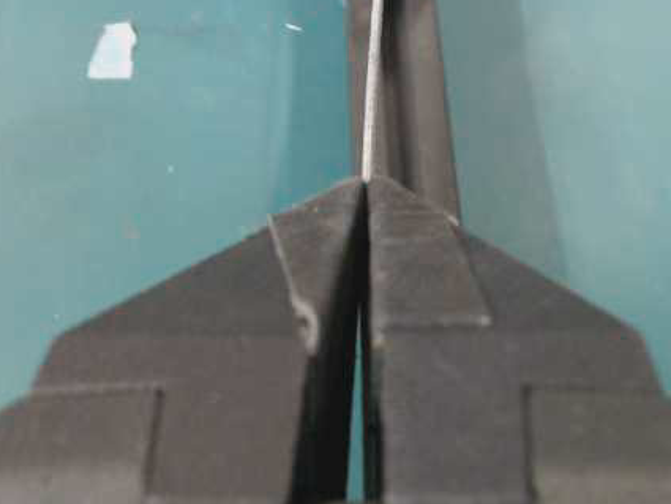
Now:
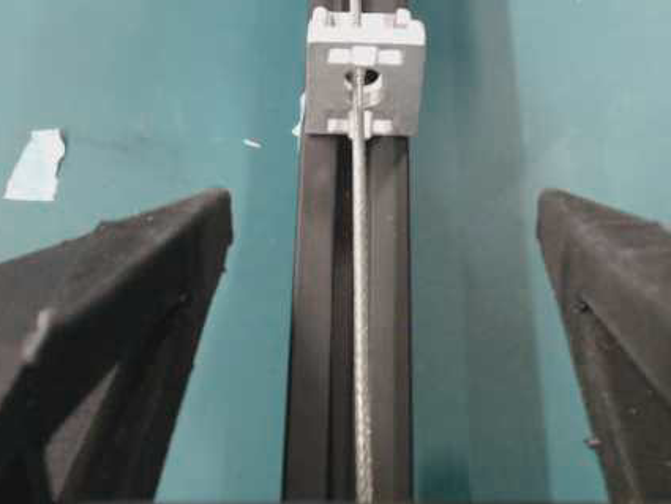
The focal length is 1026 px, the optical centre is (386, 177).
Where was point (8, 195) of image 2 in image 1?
[90, 75]
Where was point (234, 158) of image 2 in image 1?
[279, 40]
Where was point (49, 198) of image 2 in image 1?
[126, 75]
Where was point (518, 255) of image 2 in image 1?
[526, 101]
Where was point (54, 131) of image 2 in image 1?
[125, 25]
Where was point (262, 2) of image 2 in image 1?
out of view
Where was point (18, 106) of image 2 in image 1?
[91, 7]
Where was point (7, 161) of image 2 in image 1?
[86, 50]
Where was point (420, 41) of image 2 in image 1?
out of view
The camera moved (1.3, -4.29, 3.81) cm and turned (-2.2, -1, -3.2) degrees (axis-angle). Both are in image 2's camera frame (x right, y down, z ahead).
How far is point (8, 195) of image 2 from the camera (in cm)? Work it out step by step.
Match in image 1: (90, 75)
Lens distortion: small
Corrected for the turn = (90, 75) rotated by (2.2, 1, 3.2) degrees = (115, 20)
Disparity in y = 20 − 195 = -175 px
Pixels from centre = 20 − 177 = -157 px
Depth = (focal length × move down − pixels from centre × move ahead) / disparity = (1026 × (-4.29) − (-157) × 3.81) / (-175) = (-4401.54 − (-598.17)) / (-175) = -3803.37 / (-175) = 21.7 cm
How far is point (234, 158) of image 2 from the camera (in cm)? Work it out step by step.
Match in image 1: (279, 40)
Lens distortion: small
Corrected for the turn = (279, 40) rotated by (2.2, 1, 3.2) degrees = (305, -5)
Disparity in y = -5 − 158 = -163 px
Pixels from centre = -5 − 177 = -182 px
Depth = (focal length × move down − pixels from centre × move ahead) / disparity = (1026 × (-4.29) − (-182) × 3.81) / (-163) = (-4401.54 − (-693.42)) / (-163) = -3708.12 / (-163) = 22.7 cm
